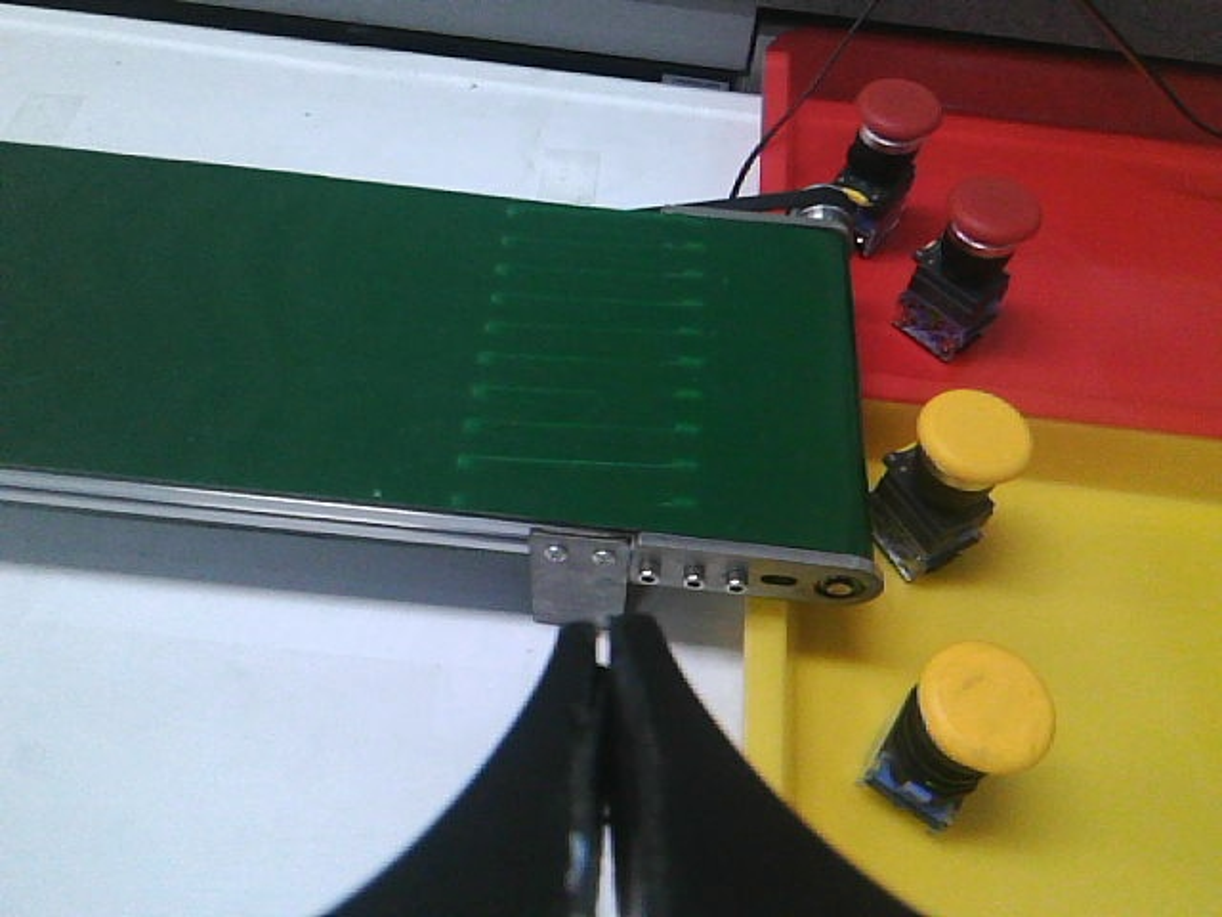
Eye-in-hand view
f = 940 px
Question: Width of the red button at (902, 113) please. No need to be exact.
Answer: I'd say 4 cm.

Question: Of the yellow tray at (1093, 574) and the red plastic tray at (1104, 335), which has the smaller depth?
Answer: Going with the yellow tray.

